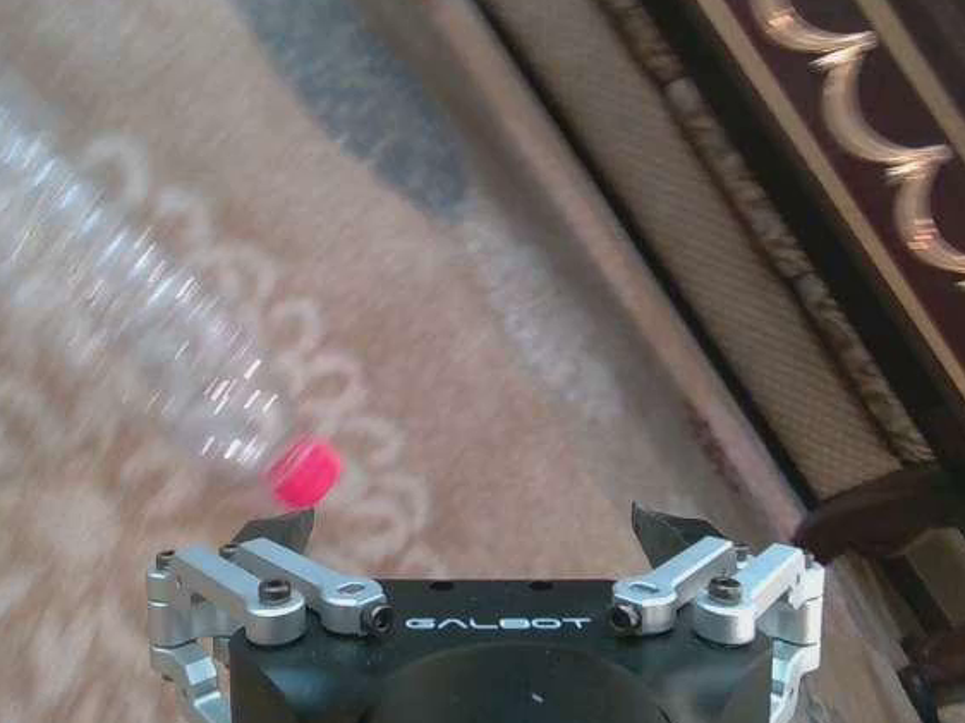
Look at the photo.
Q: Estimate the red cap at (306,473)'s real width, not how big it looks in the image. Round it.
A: 3 cm
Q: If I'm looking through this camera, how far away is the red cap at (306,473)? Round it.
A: 29 cm
